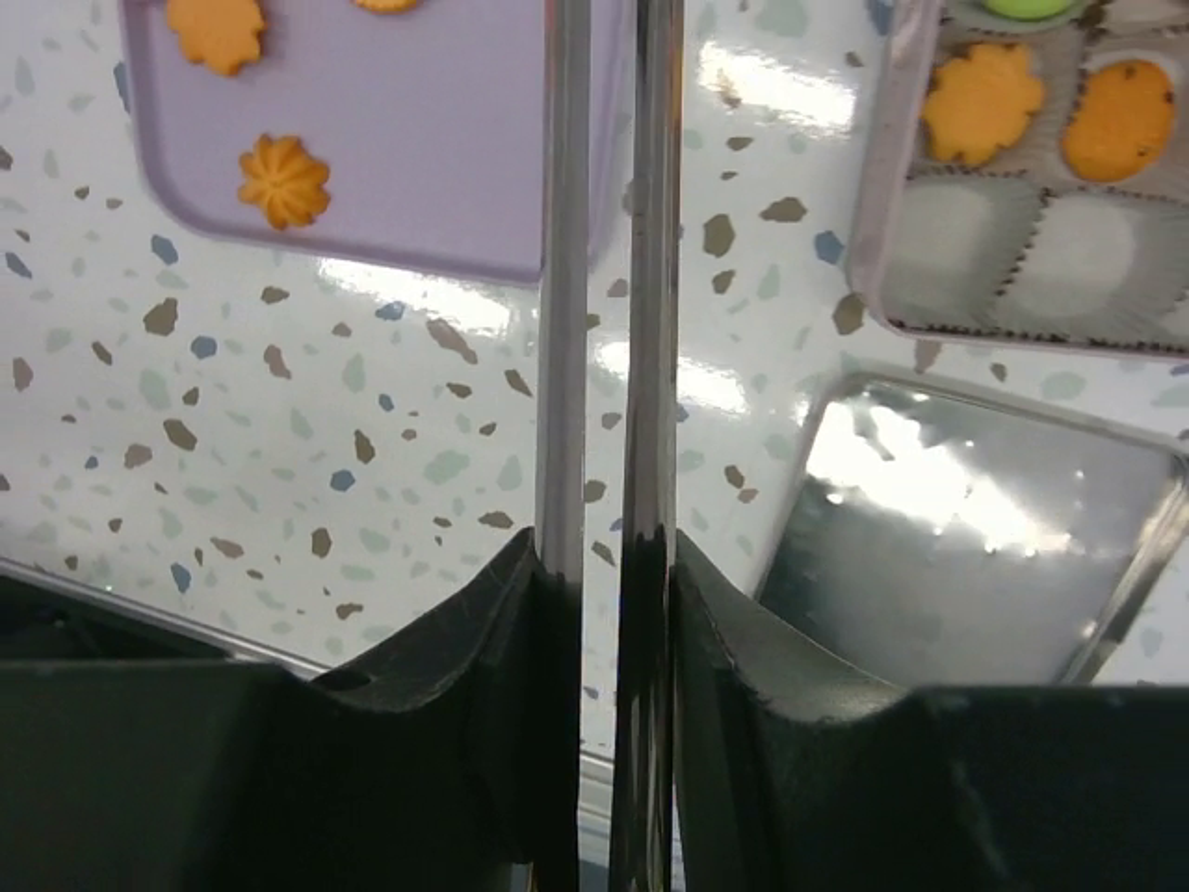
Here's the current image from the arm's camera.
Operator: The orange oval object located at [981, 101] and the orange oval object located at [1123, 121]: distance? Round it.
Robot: In the real scene, the orange oval object located at [981, 101] and the orange oval object located at [1123, 121] are separated by 6 cm, point to point.
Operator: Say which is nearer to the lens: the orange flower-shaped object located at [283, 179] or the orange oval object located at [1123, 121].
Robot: Comparing the orange flower-shaped object located at [283, 179] with the orange oval object located at [1123, 121], the nearer to the camera is the orange oval object.
